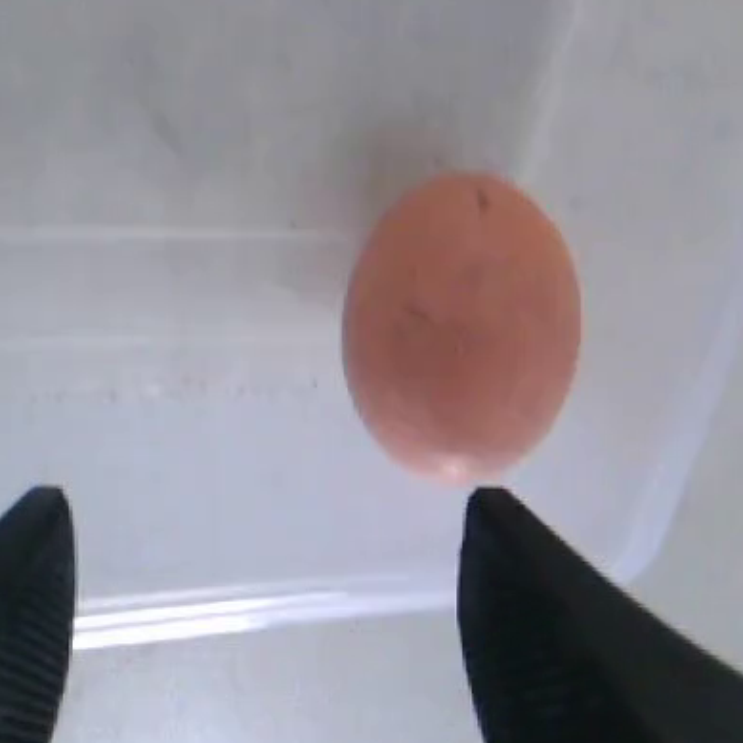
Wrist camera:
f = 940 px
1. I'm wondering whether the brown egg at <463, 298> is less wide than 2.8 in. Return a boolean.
true
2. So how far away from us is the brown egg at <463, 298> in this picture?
about 6.1 in
